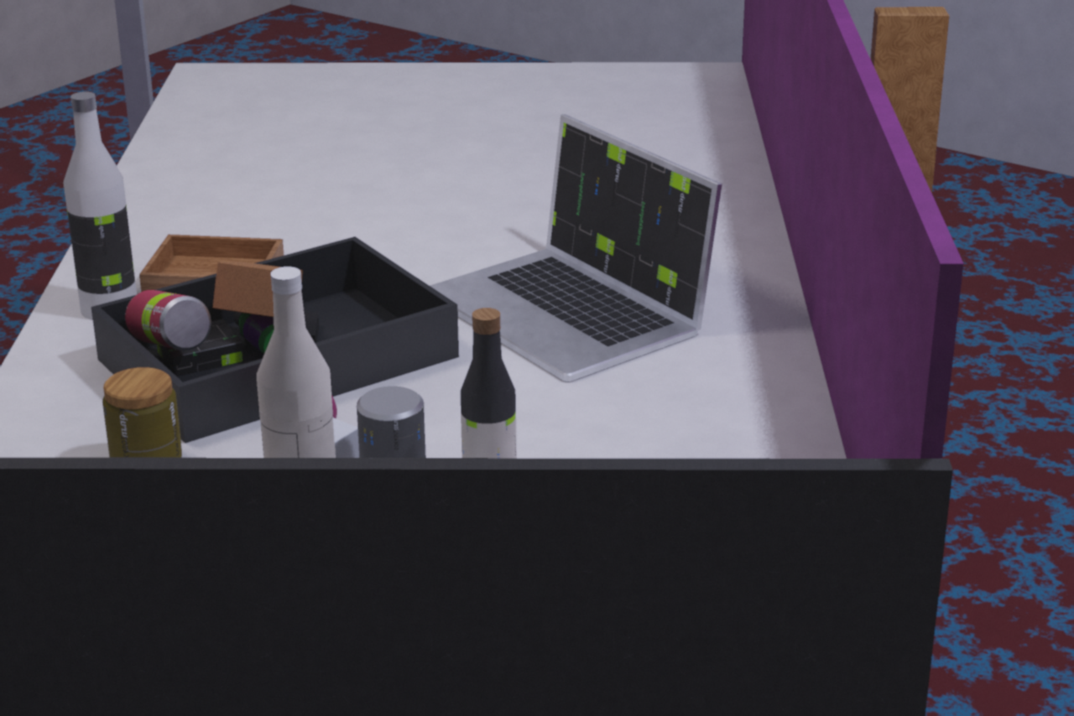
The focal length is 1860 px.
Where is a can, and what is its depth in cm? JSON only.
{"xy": [168, 319], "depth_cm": 222.8}
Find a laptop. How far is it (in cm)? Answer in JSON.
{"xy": [604, 260], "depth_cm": 253.7}
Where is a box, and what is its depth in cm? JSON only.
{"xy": [244, 287], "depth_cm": 231.3}
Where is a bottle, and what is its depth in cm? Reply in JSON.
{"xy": [96, 215], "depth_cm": 239.7}
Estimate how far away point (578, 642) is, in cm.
173.8
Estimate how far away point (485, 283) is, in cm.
253.5
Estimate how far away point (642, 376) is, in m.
2.32
